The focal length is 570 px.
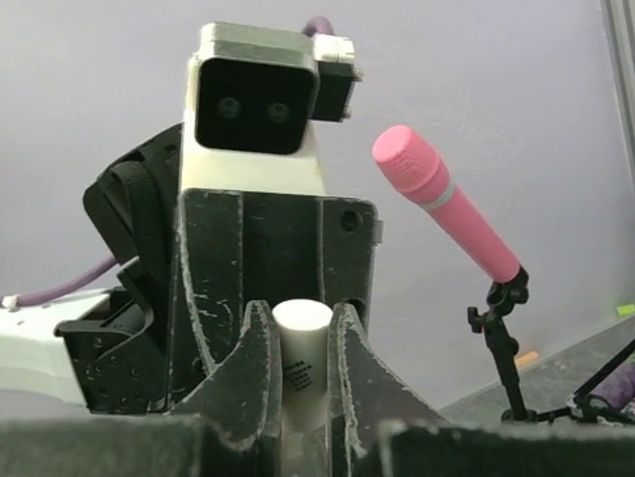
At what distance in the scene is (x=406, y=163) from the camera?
0.435 m

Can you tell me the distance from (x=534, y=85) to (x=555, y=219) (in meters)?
0.194

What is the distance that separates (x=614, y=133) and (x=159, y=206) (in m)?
0.755

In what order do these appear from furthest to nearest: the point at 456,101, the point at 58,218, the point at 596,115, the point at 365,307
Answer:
1. the point at 596,115
2. the point at 456,101
3. the point at 58,218
4. the point at 365,307

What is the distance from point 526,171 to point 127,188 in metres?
0.655

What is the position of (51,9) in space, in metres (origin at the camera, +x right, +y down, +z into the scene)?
(-0.288, -0.248, 0.615)

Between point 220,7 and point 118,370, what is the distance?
1.598ft

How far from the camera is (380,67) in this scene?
0.715 meters

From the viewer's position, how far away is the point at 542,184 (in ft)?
2.645

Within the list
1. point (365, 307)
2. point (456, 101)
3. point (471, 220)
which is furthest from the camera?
point (456, 101)

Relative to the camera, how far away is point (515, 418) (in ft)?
1.871

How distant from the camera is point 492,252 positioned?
0.520m

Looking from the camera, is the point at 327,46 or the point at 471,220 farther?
the point at 471,220

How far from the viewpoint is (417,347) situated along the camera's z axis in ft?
2.657

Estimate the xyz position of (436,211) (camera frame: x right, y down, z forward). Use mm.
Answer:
(99, -22, 473)

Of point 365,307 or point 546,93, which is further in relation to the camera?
point 546,93

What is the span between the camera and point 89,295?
357 mm

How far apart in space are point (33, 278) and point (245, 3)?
407mm

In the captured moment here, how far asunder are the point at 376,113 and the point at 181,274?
0.572 meters

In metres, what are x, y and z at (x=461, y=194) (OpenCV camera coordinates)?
(0.121, -0.037, 0.477)

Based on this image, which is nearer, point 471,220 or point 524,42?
point 471,220

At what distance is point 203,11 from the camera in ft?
2.139

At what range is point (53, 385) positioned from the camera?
1.106 feet
